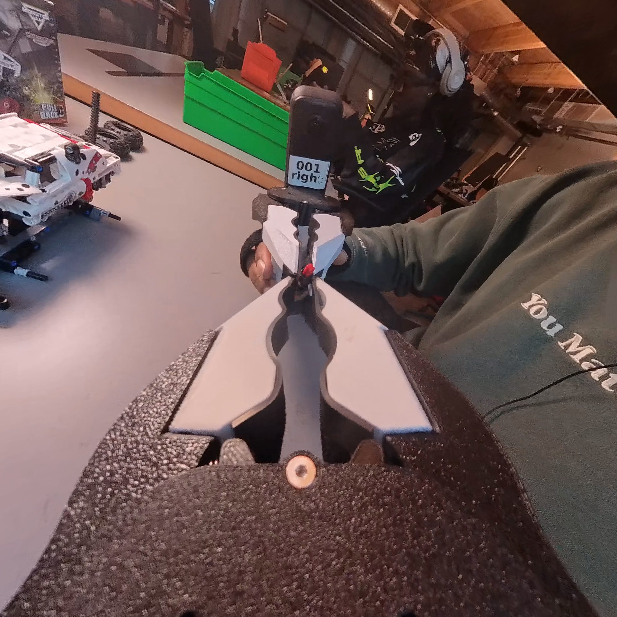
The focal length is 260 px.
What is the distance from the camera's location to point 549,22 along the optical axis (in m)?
2.87

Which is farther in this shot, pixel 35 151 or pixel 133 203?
pixel 133 203

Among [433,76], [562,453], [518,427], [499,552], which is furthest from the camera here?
[433,76]

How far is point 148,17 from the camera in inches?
110.74

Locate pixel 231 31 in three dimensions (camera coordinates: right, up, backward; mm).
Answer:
(-1154, 4167, -3897)

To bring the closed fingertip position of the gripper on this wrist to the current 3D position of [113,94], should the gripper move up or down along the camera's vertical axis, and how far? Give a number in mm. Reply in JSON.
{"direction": "up", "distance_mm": 404}

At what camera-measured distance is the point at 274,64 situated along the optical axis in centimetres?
245.6

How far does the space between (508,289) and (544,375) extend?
0.324ft

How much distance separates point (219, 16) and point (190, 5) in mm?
2336

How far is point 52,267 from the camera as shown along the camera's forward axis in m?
0.24

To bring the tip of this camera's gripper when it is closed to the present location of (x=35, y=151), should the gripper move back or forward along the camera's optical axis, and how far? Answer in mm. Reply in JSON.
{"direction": "forward", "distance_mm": 54}

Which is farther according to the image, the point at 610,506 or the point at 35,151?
the point at 35,151

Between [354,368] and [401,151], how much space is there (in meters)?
1.10

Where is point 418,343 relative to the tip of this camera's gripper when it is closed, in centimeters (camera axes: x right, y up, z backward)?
(16.3, -6.6, -23.0)

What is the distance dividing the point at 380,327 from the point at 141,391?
0.19 m

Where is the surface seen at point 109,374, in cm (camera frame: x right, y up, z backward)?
(-15.2, -5.0, -19.7)

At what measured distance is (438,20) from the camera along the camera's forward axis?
187.04 inches

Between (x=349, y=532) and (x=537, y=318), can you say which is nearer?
(x=349, y=532)

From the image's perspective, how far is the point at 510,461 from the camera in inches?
8.19

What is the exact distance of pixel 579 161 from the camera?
4095 millimetres

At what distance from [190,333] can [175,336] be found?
0.01 m

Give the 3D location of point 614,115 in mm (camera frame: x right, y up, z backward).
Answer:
(4077, 2577, -3451)

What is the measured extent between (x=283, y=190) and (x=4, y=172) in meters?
0.21

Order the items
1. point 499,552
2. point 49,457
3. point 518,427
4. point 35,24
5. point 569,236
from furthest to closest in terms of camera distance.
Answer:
point 35,24 → point 569,236 → point 518,427 → point 49,457 → point 499,552

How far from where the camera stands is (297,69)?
3.92 m

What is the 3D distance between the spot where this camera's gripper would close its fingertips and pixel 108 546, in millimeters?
127

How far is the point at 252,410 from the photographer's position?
0.223ft
